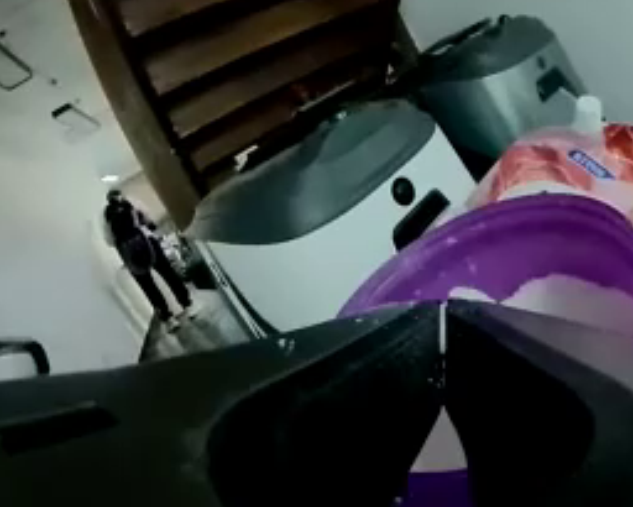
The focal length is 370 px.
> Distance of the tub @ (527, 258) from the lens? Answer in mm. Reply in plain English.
From the viewpoint of this photo, the tub @ (527, 258) is 222 millimeters away.
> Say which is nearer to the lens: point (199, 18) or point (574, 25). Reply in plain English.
Weighing point (199, 18) against point (574, 25) for camera distance, the nearer is point (574, 25).
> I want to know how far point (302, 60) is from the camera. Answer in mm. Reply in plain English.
Measured from the camera, point (302, 60) is 1688 millimeters away.
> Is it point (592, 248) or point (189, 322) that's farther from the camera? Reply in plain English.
Checking point (592, 248) against point (189, 322), the farther from the camera turns out to be point (189, 322).
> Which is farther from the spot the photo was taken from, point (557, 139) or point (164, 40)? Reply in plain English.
When point (557, 139) and point (164, 40) are compared by camera distance, the farther is point (164, 40).
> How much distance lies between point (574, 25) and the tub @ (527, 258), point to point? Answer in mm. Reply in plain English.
Measured in 3D, the distance from point (574, 25) to the tub @ (527, 258) is 1297 millimeters.
